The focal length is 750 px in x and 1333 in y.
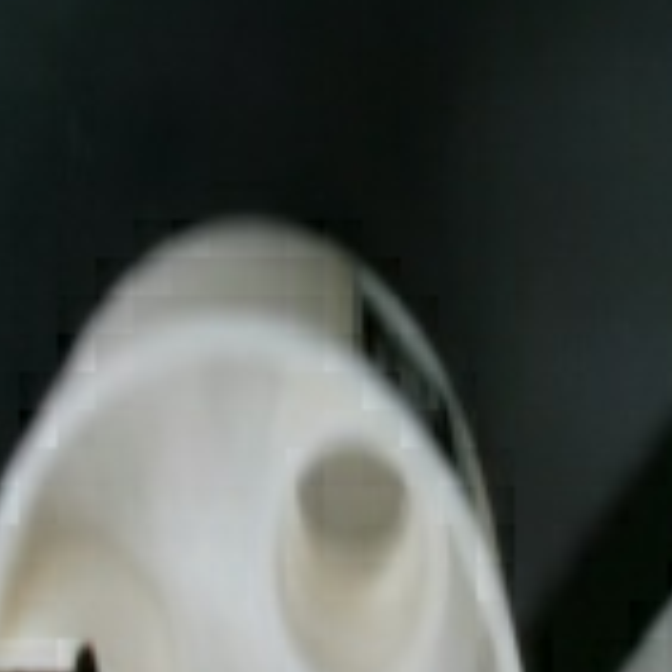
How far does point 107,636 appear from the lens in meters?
0.146

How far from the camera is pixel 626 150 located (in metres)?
0.142

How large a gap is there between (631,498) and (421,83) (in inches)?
2.63

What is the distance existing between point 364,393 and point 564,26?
0.055 meters

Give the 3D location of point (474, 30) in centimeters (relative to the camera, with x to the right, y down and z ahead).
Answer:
(2.6, -3.2, 13.9)

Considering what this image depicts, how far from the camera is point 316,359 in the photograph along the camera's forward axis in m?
0.125

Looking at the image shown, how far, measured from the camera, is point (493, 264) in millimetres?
147

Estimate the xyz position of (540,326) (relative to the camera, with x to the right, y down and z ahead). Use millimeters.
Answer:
(41, -1, 149)

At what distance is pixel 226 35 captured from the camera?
140mm

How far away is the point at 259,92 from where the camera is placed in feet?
0.464

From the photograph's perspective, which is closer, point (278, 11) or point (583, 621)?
point (278, 11)

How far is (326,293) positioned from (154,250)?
35 mm

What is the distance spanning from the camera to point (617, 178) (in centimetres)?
14.4

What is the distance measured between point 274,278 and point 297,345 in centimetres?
1.4

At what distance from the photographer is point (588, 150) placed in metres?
0.143

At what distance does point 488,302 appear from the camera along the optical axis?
149mm

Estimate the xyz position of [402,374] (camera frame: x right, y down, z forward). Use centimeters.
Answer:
(1.2, 0.4, 13.9)

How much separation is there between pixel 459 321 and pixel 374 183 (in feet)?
0.077

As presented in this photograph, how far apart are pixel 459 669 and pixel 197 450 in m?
0.060
